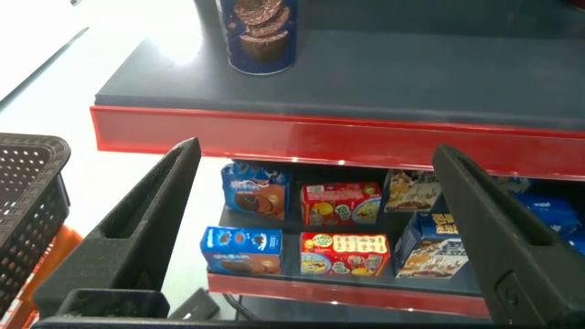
Depth estimate for the glossy red shelf lip seen at 366,137, please. I need it in cm. 22.2 cm
Need depth of the surface at 510,51 from the camera. I need it in cm. 27.3 cm
Which of the surface at 414,158 or the surface at 445,15 is the shorter distance from the camera? the surface at 414,158
